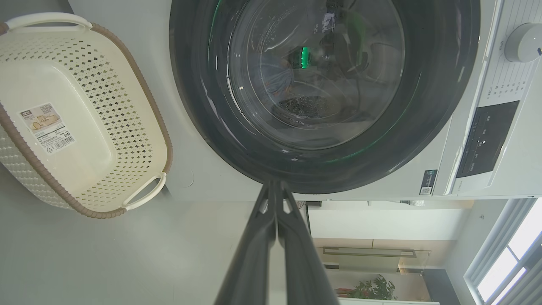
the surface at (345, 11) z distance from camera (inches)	13
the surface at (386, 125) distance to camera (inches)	14
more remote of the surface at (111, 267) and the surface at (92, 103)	surface at (111, 267)
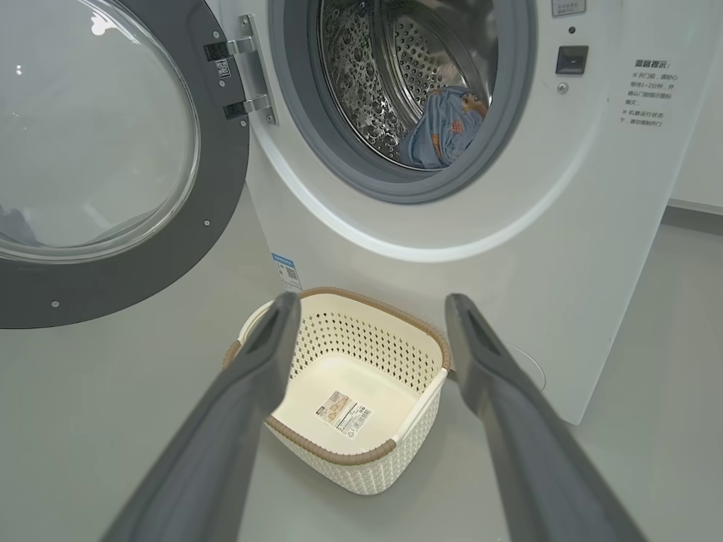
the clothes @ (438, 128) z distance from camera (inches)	21
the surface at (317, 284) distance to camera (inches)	27
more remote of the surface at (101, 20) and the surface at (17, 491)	surface at (17, 491)
